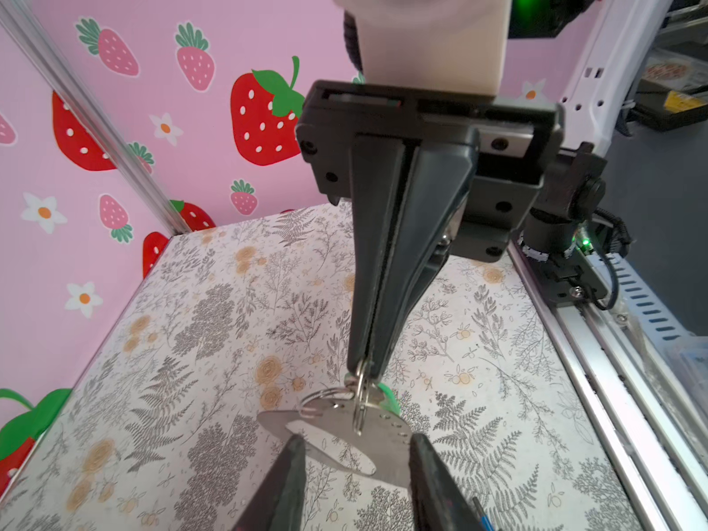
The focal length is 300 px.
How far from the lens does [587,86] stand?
0.310 m

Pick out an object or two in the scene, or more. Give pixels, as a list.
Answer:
- keyring (384, 437)

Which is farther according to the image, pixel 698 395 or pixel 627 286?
pixel 627 286

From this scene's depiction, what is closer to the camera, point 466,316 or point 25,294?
point 466,316

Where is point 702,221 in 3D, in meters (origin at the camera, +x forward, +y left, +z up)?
(0.407, -0.485, 0.058)

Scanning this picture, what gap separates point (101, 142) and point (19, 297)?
0.333 metres

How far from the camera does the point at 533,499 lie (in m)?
0.256

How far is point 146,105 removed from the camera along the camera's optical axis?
617 millimetres

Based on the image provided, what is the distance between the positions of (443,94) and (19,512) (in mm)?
624

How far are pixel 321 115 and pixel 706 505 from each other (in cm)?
39.8

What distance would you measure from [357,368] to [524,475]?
0.909 feet

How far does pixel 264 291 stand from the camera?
530 mm

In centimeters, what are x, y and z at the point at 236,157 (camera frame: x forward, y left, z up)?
(68.0, 26.1, 22.4)

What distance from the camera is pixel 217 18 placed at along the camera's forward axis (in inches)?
20.60

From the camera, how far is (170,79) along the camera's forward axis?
585 mm

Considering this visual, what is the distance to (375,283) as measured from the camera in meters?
0.104

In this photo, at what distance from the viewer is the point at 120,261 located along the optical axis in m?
0.638
